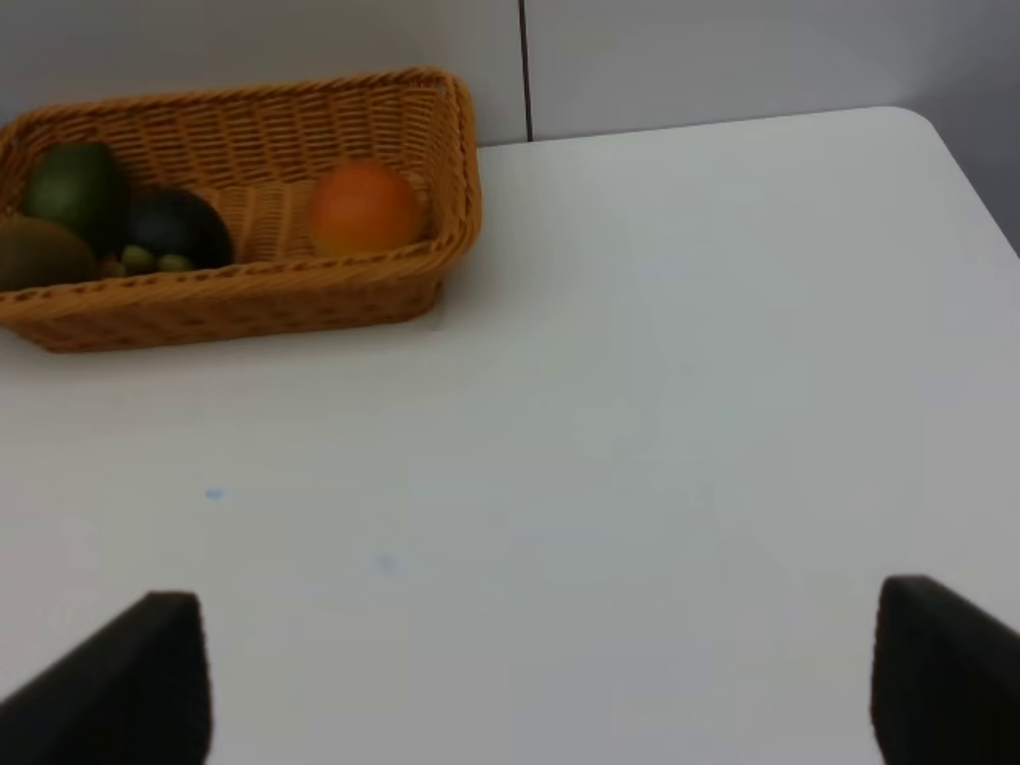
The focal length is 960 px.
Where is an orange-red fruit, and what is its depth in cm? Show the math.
Pixel: (367, 211)
Endpoints: (311, 212), (418, 201)
Size in the image = sqrt((418 - 311)^2 + (212 - 201)^2) = 108 px
Physical size: about 6.2 cm
Depth = focal length * physical size / size in the image = 960 * 6.2 / 108 = 55.1 cm
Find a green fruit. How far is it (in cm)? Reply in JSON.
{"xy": [75, 190], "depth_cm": 56.5}
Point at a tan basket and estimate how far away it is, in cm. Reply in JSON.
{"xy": [249, 147], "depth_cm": 62.9}
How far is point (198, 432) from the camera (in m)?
0.509
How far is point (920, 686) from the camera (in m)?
0.108
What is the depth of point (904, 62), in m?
0.651
